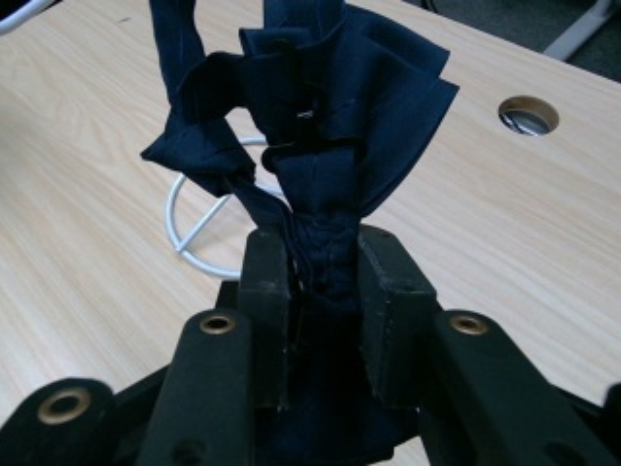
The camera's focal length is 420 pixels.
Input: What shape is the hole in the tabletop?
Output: Round
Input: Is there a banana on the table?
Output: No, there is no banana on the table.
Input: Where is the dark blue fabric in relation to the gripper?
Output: The dark blue fabric is held between the gripper's two jaws.
Input: Distance of pixel (210,144) from the lens? (Unit: mm)
Output: 95
